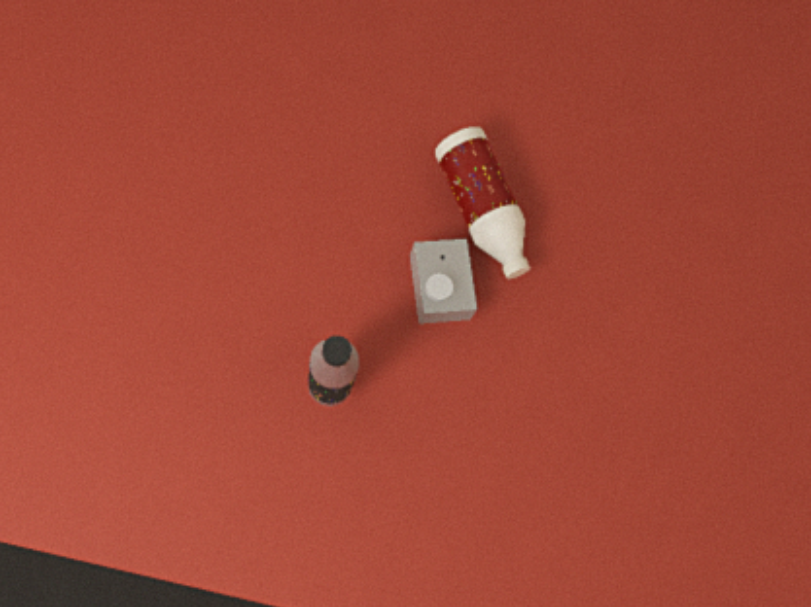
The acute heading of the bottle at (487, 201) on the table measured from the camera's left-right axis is 68°.
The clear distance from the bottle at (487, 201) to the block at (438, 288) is 0.5 inches.
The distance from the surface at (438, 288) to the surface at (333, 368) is 7.7 inches.
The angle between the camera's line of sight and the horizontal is 69°.
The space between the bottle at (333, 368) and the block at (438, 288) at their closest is 4.3 inches.
